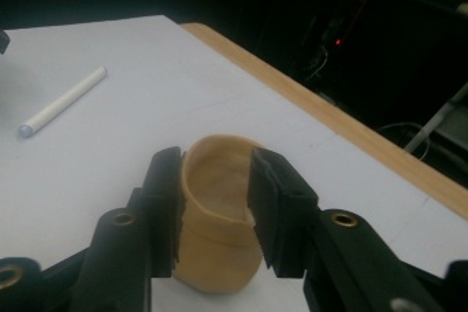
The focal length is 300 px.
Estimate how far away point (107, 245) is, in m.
0.06
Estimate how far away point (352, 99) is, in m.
1.64
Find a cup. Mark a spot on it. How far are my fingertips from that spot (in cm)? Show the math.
Where the fingertips would meet: pixel (216, 181), depth: about 11.2 cm
Cup: pixel (219, 249), depth: about 16.9 cm
Forward = object depth - fingertip depth = 16.9 - 11.2 = 5.7 cm
Right of the fingertips: about 0.7 cm
Down from the fingertips: about 4.2 cm
Distance = sqrt(forward^2 + right^2 + down^2) = sqrt(5.7^2 + 0.7^2 + 4.2^2) = 7.1 cm
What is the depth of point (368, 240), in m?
0.06
